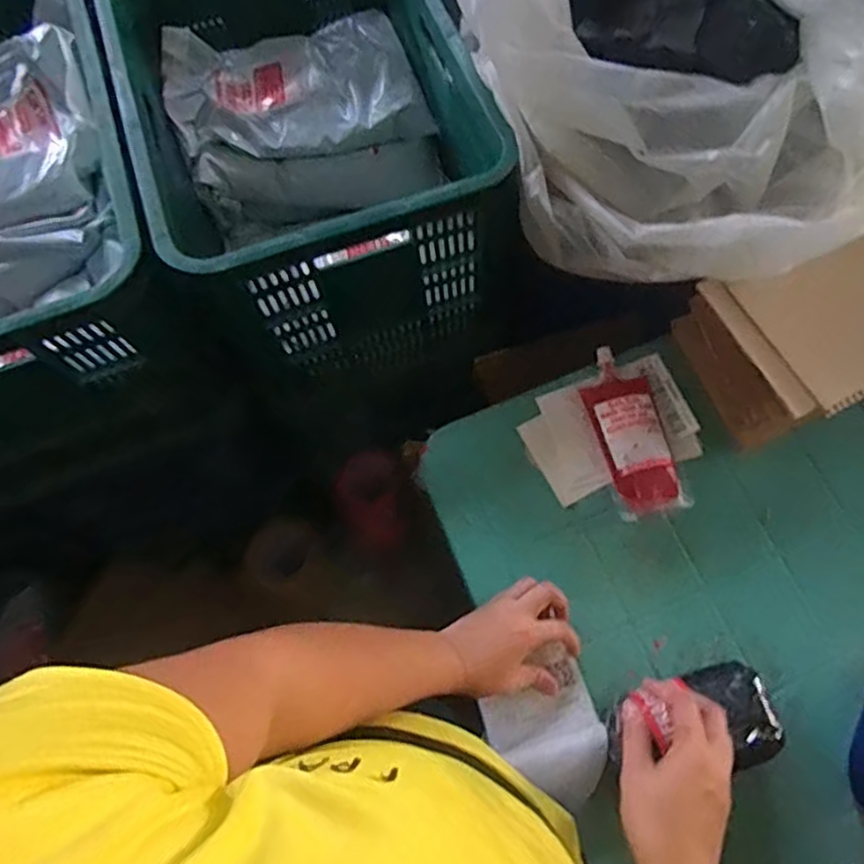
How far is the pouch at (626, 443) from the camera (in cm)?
70.3
